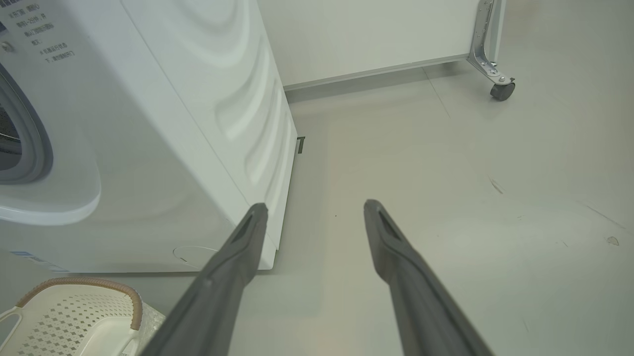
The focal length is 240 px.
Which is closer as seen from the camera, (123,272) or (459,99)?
(123,272)

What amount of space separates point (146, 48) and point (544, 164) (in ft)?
2.436

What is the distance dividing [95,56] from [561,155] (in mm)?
812

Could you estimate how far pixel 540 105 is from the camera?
66.9 centimetres

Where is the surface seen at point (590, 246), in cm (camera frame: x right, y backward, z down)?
(47.3, -40.1, 12.1)

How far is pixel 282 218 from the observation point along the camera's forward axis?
53.2cm

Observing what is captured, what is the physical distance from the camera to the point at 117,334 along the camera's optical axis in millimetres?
458

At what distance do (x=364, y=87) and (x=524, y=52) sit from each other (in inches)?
23.80

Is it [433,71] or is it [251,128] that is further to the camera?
[433,71]

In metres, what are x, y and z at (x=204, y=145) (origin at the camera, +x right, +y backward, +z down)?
(-0.132, -0.291, -0.037)

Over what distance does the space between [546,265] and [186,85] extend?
0.599 metres

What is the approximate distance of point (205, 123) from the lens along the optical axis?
29.7 cm

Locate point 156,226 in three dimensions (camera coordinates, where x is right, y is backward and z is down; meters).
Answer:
(-0.235, -0.360, 0.075)

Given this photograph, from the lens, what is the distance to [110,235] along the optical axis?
0.394 metres

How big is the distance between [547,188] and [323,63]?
697mm

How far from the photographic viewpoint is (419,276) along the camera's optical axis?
74mm

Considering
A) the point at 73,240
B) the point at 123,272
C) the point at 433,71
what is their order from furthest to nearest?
1. the point at 433,71
2. the point at 123,272
3. the point at 73,240

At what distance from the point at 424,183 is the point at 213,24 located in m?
0.508

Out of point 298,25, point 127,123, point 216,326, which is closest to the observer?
point 216,326

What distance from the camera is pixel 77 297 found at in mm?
435

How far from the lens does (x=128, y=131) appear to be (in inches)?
8.94

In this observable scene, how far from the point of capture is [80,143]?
0.263 metres

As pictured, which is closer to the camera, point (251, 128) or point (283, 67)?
point (251, 128)
